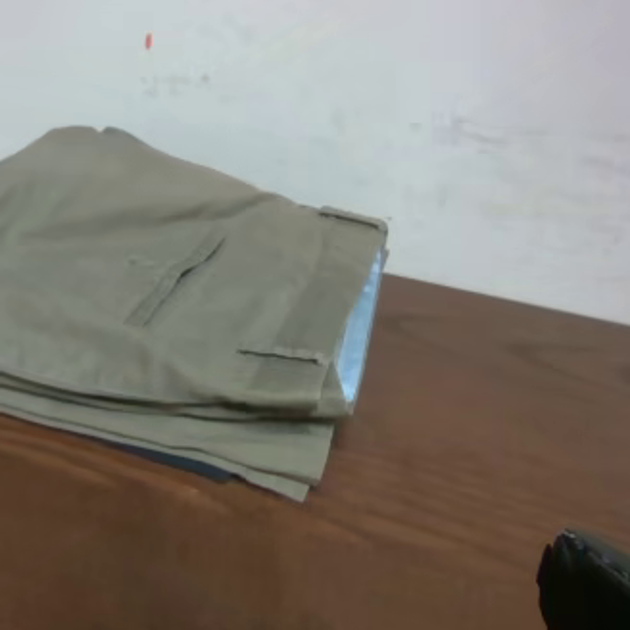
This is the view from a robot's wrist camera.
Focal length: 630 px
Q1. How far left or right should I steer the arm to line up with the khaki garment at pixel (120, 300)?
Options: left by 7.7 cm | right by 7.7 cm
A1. left by 7.7 cm

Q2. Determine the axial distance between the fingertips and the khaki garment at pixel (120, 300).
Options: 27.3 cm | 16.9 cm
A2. 27.3 cm

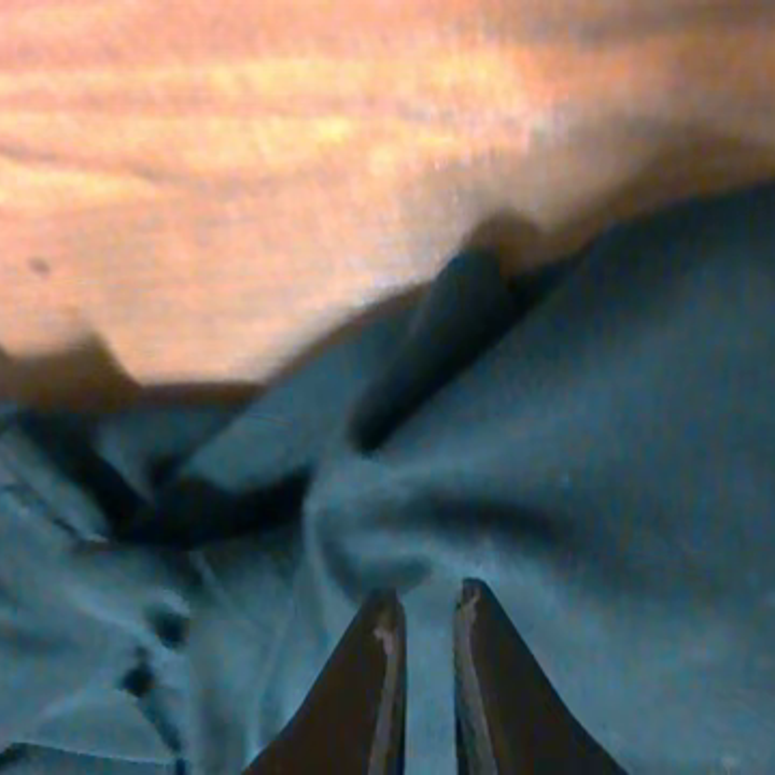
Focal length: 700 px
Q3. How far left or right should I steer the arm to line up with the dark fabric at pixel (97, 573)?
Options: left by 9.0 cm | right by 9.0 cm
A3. left by 9.0 cm

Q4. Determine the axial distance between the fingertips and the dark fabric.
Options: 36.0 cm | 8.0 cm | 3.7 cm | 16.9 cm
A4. 8.0 cm

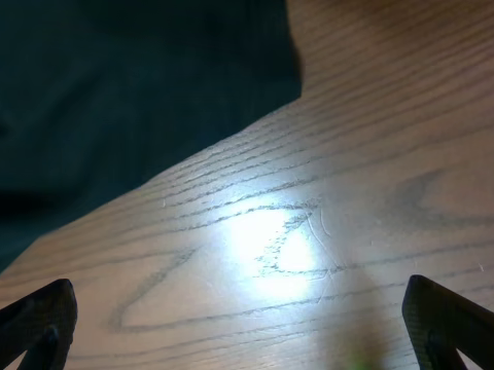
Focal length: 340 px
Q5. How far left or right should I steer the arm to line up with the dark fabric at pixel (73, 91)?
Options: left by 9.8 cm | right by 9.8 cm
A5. left by 9.8 cm

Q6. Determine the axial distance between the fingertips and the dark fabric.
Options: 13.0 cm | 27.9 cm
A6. 13.0 cm

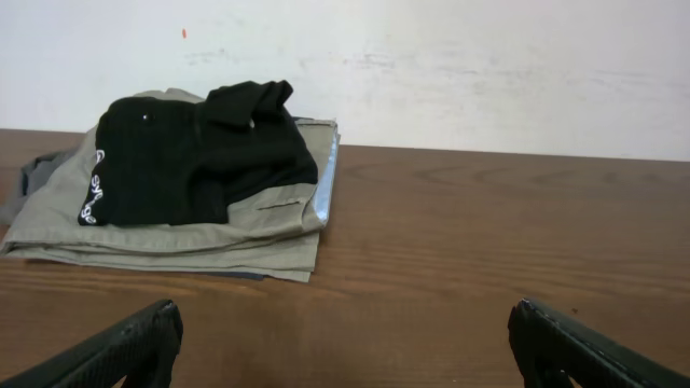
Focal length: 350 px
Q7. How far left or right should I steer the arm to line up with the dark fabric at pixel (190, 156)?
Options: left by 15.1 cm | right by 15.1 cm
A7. left by 15.1 cm

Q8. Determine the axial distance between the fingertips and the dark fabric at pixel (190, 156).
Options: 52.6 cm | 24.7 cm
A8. 24.7 cm

